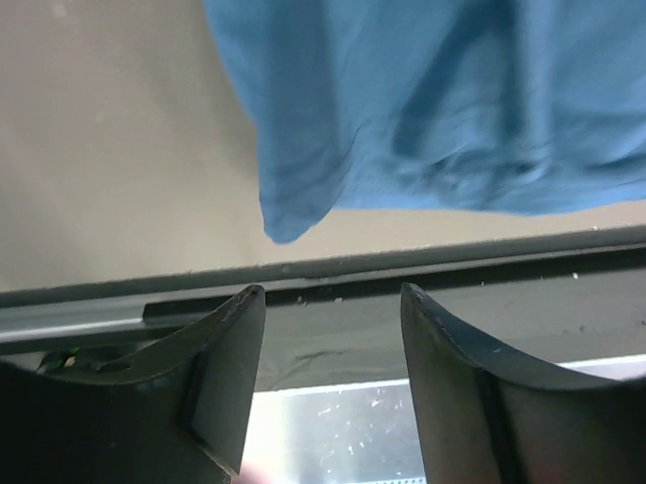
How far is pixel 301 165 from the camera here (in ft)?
0.515

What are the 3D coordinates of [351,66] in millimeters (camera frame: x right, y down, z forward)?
(8, -61, 136)

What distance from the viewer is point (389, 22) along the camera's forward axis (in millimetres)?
128

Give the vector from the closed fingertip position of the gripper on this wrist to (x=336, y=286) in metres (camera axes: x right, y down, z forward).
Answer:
(0.004, 0.008, 0.096)

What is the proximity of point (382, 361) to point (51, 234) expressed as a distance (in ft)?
0.752

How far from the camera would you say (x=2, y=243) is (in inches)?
7.77

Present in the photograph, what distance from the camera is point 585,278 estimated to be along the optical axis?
0.806ft

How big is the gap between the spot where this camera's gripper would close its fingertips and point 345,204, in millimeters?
53

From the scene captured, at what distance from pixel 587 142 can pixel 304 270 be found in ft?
0.491

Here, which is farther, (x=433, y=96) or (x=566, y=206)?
(x=566, y=206)

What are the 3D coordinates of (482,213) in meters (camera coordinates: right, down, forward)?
(0.080, -0.015, 0.202)

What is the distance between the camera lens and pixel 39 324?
0.823 feet

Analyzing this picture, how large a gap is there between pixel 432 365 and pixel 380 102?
0.097 m

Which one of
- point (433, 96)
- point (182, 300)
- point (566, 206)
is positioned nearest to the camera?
point (433, 96)

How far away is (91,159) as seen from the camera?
166 millimetres

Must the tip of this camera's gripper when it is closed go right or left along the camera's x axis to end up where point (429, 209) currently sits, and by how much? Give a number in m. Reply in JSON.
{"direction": "right", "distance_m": 0.048}

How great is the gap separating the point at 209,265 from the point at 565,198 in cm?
18.1

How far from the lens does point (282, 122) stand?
14.4 centimetres

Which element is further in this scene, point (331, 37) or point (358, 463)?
point (358, 463)

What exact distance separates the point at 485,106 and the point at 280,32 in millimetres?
80

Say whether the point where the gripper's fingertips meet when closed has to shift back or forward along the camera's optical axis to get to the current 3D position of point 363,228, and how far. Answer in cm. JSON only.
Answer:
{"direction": "forward", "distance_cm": 5.6}

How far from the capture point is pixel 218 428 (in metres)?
0.092

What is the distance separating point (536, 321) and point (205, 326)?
0.821 ft

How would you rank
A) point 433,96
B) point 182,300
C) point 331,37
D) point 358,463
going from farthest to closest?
1. point 358,463
2. point 182,300
3. point 433,96
4. point 331,37

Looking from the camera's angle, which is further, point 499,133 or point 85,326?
point 85,326

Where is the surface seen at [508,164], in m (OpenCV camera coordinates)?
(0.075, -0.032, 0.163)

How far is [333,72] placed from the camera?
0.135 meters
